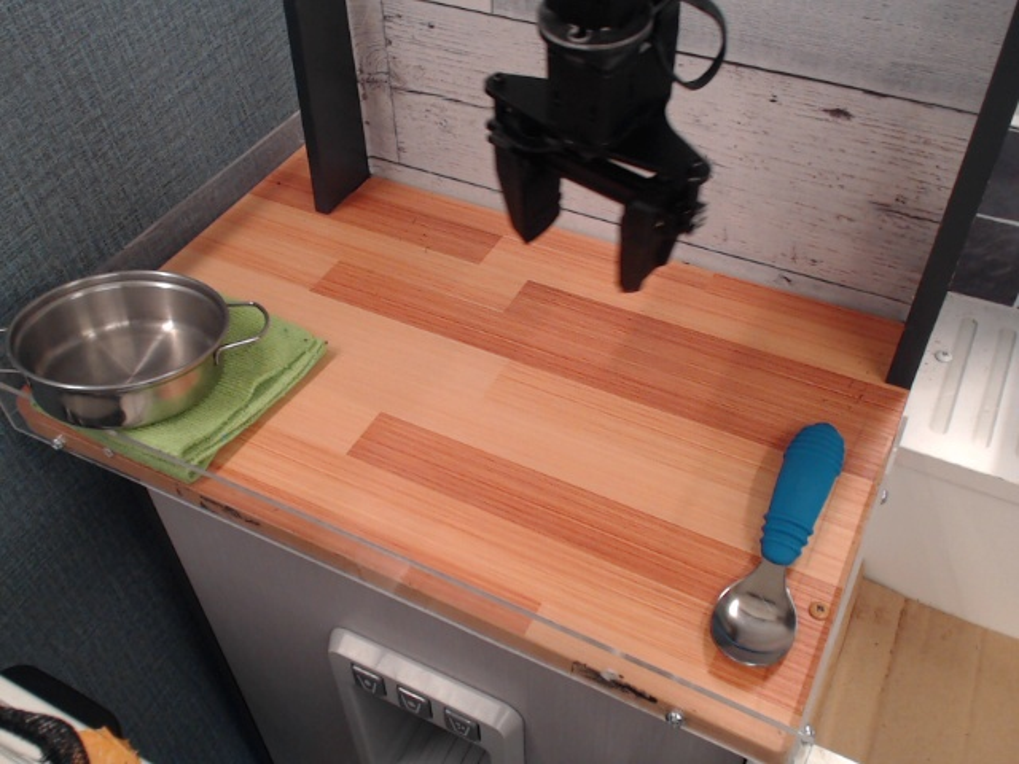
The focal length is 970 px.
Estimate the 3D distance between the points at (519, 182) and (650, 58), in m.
0.077
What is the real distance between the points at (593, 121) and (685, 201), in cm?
4.5
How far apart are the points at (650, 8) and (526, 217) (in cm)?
11.0
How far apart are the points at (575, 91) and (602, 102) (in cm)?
1.2
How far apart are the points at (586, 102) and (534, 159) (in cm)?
5.4
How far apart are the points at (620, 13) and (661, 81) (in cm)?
5.5
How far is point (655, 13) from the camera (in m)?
0.339
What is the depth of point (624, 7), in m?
0.320
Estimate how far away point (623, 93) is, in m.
0.349
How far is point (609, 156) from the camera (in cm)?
36.1
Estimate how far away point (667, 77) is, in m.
0.371
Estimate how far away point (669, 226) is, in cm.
37.3
